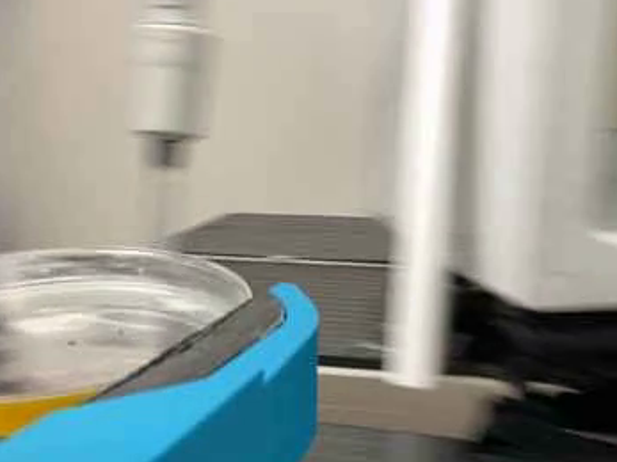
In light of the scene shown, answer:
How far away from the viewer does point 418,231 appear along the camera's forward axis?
0.377 m

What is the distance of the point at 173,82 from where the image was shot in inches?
15.53

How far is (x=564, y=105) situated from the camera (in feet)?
1.116

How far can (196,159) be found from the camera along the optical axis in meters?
1.115

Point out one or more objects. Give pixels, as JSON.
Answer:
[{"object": "labelled petri dish", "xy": [25, 331]}]

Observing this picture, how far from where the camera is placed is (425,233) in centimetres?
37.6

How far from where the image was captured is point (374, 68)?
1.031m
